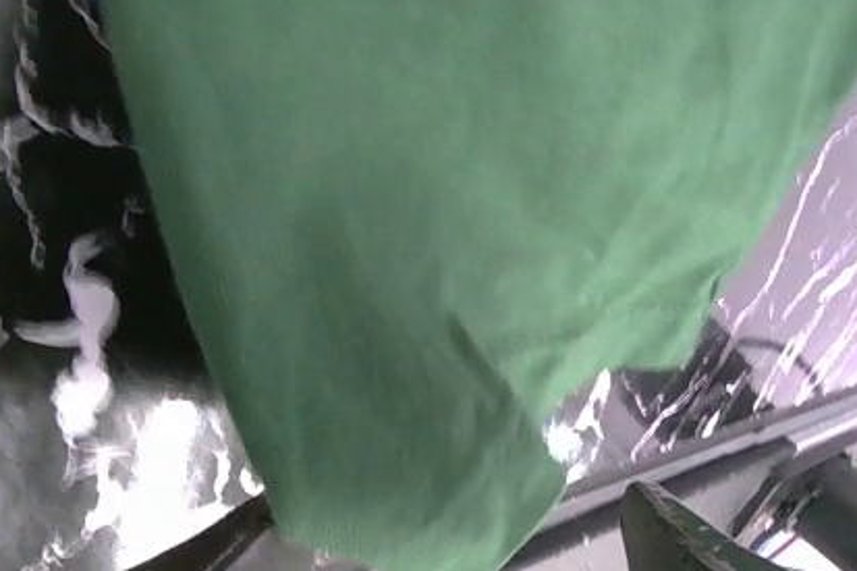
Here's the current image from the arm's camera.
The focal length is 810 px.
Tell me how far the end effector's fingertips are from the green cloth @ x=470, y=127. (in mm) About 64 mm.
